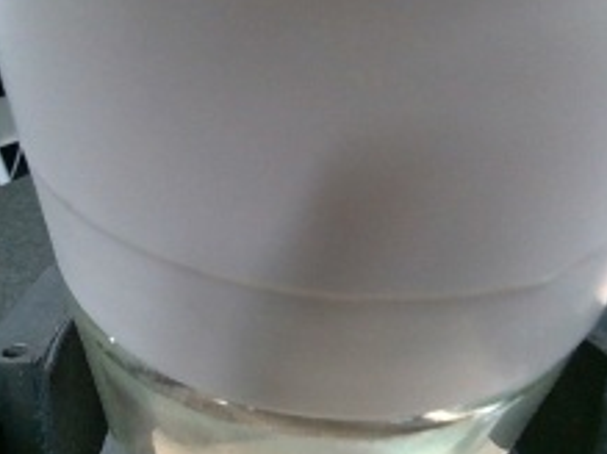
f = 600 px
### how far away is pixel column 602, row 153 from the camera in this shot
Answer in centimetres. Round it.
about 5 cm

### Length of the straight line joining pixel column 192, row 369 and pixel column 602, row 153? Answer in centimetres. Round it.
about 4 cm

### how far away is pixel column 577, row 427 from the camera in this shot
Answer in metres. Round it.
about 0.08 m

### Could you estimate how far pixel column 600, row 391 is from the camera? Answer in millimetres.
about 77 mm

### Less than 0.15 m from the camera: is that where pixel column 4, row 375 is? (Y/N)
Y

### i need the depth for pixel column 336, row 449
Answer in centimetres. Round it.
about 6 cm

